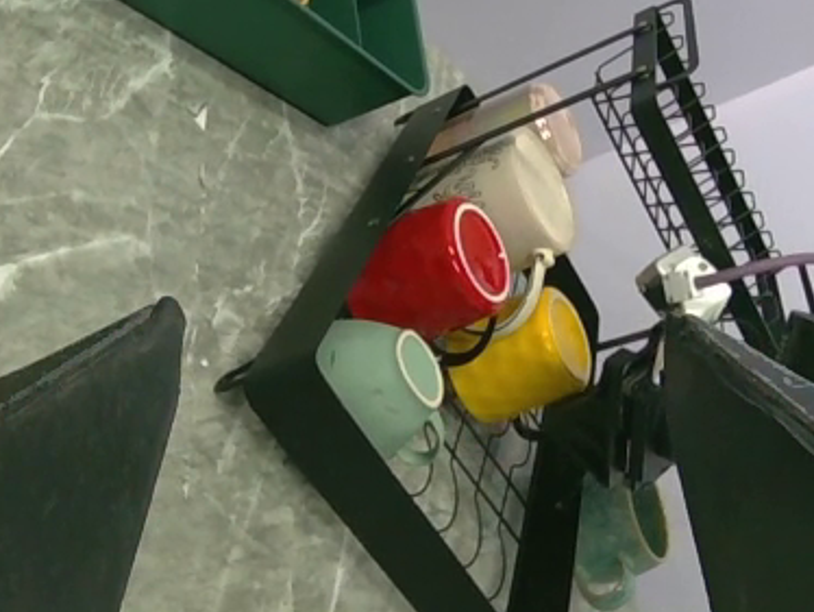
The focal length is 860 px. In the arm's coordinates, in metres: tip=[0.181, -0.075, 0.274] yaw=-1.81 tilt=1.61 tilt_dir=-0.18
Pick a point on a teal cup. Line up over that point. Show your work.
Teal cup: at (381, 373)
Spot straight below the gripper: left of the picture
Offset right in the picture ≈ 0.217 m
Offset up in the picture ≈ 0.177 m
Picture right, in the arm's axes = (cos(yaw), sin(yaw)) = (cos(-1.81), sin(-1.81)) = (-0.237, -0.972)
Picture up, in the arm's axes = (-sin(yaw), cos(yaw)) = (0.972, -0.237)
Move = offset right × picture right + offset up × picture up = 0.217 × (-0.237, -0.972) + 0.177 × (0.972, -0.237) = (0.121, -0.253) m
Target = tip + move = (0.181, -0.075) + (0.121, -0.253) = (0.302, -0.328) m
Length of the move = √(0.121² + (-0.253)²) = 0.280 m
Lined up before moving (within 0.02 m)? 0.280 ≥ 0.02, so no
